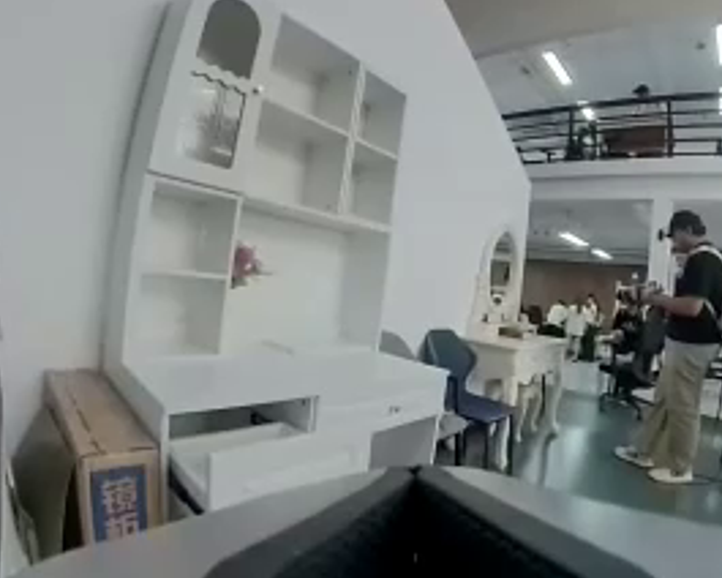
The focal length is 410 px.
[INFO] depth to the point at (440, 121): 2.28 meters
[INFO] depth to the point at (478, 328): 2.75 meters
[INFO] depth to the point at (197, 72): 1.05 meters
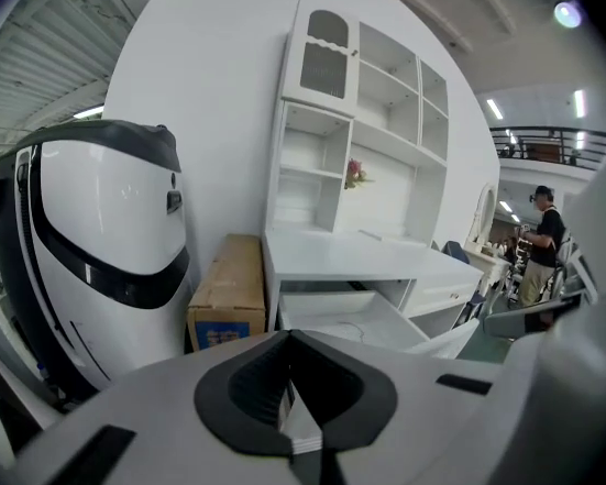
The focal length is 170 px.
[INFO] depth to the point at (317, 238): 0.62 meters
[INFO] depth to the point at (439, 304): 0.51 meters
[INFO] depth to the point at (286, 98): 0.50 meters
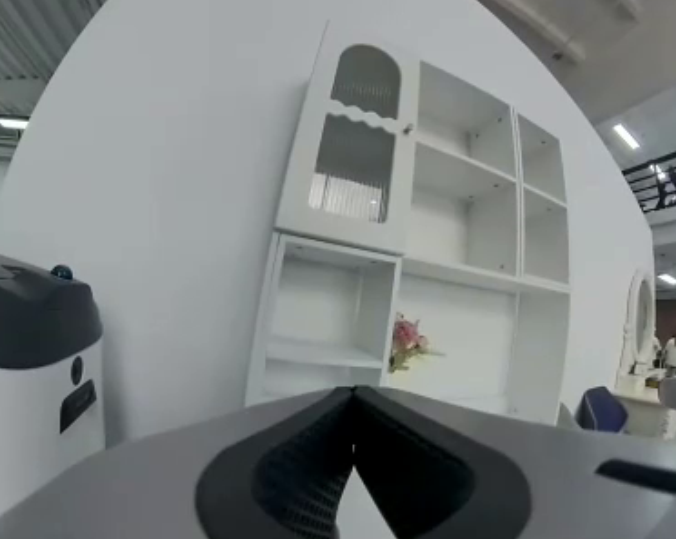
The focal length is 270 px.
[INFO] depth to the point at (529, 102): 1.18 meters
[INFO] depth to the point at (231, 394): 0.73 meters
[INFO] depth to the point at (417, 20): 1.03 meters
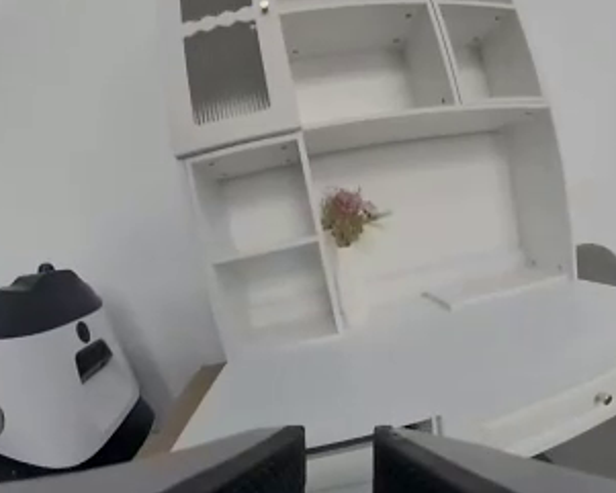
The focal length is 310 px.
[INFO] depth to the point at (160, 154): 0.95 meters
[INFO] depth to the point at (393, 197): 0.96 meters
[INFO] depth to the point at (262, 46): 0.68 meters
